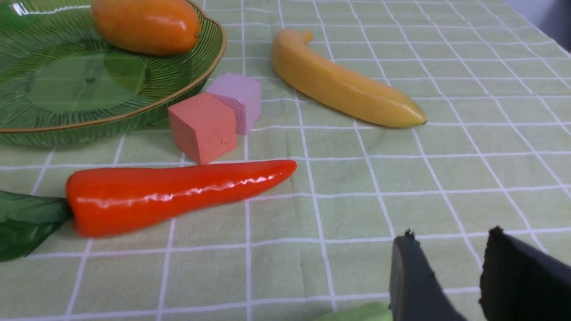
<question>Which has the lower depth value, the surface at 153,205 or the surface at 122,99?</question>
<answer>the surface at 153,205</answer>
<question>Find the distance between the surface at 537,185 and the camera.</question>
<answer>29 centimeters</answer>
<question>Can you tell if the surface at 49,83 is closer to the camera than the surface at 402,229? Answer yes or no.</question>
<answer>no</answer>
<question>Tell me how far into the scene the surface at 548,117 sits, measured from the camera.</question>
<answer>35 centimeters</answer>
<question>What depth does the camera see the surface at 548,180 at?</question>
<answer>30 centimeters</answer>
